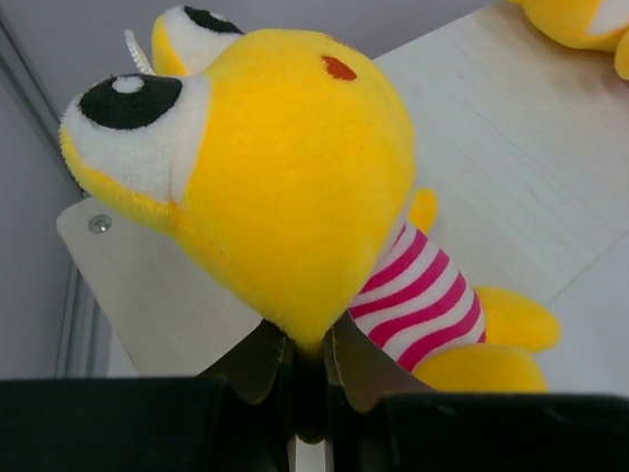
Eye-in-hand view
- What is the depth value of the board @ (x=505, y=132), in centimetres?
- 29.9 centimeters
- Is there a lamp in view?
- nope
